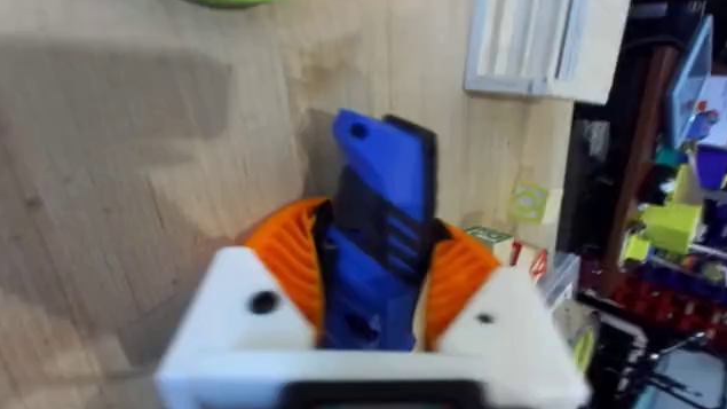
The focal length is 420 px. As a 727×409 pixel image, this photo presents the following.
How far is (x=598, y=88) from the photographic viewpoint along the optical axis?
27.8 cm

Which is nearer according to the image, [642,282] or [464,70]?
[464,70]

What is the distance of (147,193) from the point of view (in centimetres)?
14.5

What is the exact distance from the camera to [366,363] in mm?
91

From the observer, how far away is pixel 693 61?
106.1cm

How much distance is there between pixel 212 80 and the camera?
0.151 meters

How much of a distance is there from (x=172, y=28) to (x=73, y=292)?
0.302 feet

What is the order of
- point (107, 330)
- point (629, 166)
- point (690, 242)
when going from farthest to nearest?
1. point (690, 242)
2. point (629, 166)
3. point (107, 330)

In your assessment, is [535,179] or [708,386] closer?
[535,179]

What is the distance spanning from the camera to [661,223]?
3.770 feet

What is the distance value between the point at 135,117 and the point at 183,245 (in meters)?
0.050

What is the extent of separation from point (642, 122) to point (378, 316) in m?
1.108

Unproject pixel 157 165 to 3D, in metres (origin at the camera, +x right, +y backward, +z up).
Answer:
(-0.071, -0.145, 0.014)

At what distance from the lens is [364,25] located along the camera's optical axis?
0.194 metres

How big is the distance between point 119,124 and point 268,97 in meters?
0.055

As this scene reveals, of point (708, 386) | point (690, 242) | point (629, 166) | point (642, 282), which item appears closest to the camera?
point (629, 166)

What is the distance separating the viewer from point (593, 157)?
315.5 cm

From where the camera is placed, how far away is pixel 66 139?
0.411 ft

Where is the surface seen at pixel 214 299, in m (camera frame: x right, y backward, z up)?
(-0.045, -0.128, -0.029)

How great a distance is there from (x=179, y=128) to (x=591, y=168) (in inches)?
140.57

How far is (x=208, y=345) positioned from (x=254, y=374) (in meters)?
0.017

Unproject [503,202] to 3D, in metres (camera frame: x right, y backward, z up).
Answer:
(0.113, -0.339, 0.002)

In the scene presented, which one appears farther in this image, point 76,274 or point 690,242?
point 690,242
